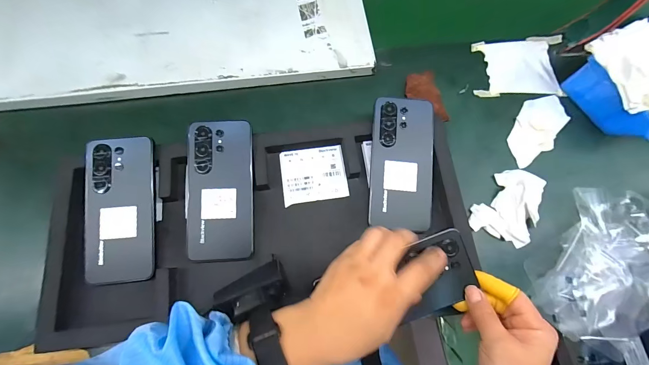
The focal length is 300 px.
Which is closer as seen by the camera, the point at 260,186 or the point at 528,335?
the point at 528,335

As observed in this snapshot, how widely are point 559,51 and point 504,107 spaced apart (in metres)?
0.140

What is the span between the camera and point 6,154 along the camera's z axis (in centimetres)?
40.9

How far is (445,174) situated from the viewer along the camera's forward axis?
1.235 feet

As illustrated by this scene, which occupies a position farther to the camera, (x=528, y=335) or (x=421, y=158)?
(x=421, y=158)

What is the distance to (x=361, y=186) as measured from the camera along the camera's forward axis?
0.387 metres

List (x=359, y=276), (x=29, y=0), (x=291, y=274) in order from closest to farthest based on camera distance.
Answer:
1. (x=359, y=276)
2. (x=291, y=274)
3. (x=29, y=0)

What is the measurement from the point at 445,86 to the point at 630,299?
350mm

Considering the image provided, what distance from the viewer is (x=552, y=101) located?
0.447 metres

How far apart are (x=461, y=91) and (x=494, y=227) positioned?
203 millimetres

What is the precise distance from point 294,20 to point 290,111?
0.153 metres

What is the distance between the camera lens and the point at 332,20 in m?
0.461

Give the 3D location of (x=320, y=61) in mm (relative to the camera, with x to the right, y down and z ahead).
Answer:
(-5, -176, 437)

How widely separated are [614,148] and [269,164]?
50.4 centimetres

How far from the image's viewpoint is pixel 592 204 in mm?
384

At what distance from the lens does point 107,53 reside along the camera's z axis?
44.0cm

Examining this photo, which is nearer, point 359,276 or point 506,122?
point 359,276

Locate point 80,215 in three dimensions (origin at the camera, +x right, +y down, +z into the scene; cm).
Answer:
(-28.5, 3.8, 35.1)

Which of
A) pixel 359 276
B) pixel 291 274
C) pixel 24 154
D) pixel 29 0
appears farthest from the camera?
pixel 29 0

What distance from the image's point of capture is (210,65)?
1.415 feet

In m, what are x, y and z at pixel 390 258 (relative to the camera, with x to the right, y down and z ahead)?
(0.059, 0.068, 0.271)

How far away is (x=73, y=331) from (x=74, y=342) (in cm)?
1.1

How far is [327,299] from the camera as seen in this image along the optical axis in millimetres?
267
